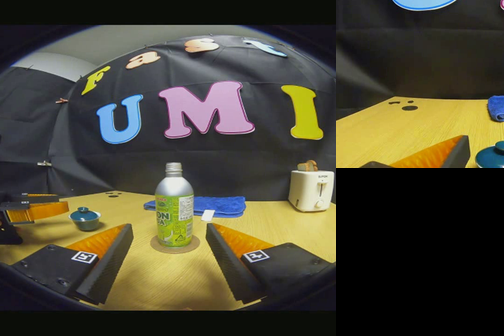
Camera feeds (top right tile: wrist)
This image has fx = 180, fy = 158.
Question: camera to the pale wooden worktop at [389, 130] distance pls
I need it in centimetres. Digits only.
Answer: 41.1

Question: What's the distance between the pale wooden worktop at [389, 130] and the surface at [406, 86] in centimetres? Digits only.
Answer: 31.6

Question: is the camera less than 30 centimetres away from the surface at [498, 86]
Answer: nope

Question: Estimate how far from the lens the surface at [463, 18] is. I need it in centimetres. Digits only.
Answer: 52.7

Question: Which is closer: the surface at [489, 77], the surface at [406, 86]?
Answer: surface at [489, 77]

Question: From the surface at [463, 18], how far is the surface at [406, 140] in centimetres? Digits only.
Answer: 44.3

